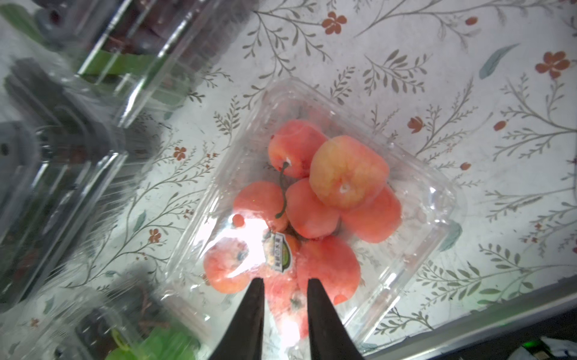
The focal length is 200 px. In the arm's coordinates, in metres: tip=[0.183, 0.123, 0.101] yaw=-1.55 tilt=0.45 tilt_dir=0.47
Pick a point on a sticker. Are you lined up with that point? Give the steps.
Sticker: pixel (277, 254)
Spot straight below the gripper: (301, 248)
Error right in the picture: about -0.017 m
Error up in the picture: about -0.004 m
Picture right, in the arm's axes = (cos(yaw), sin(yaw)) = (cos(-1.55), sin(-1.55)) = (0.021, -1.000)
Picture up, in the arm's axes = (-sin(yaw), cos(yaw)) = (1.000, 0.021)
Move = error right * picture right + error up * picture up = -0.017 * (0.021, -1.000) + (-0.004) * (1.000, 0.021) = (-0.004, 0.017) m
New position = tip + move = (0.183, 0.123) + (-0.004, 0.017) = (0.179, 0.140) m
Distance to move = sqrt((-0.004)^2 + 0.017^2) = 0.017 m
Lined up (within 0.02 m)? 0.017 < 0.02, so yes
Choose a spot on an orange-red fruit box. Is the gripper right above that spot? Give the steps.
Orange-red fruit box: pixel (436, 199)
Spot straight below the gripper: (301, 248)
Error right in the picture: about 0.106 m
Error up in the picture: about 0.029 m
Picture right, in the arm's axes = (cos(yaw), sin(yaw)) = (cos(-1.55), sin(-1.55)) = (0.021, -1.000)
Picture up, in the arm's axes = (-sin(yaw), cos(yaw)) = (1.000, 0.021)
Move = error right * picture right + error up * picture up = 0.106 * (0.021, -1.000) + 0.029 * (1.000, 0.021) = (0.031, -0.105) m
New position = tip + move = (0.183, 0.123) + (0.031, -0.105) = (0.214, 0.018) m
Distance to move = sqrt(0.031^2 + (-0.105)^2) = 0.109 m
Lined up (within 0.02 m)? 0.109 >= 0.02, so no
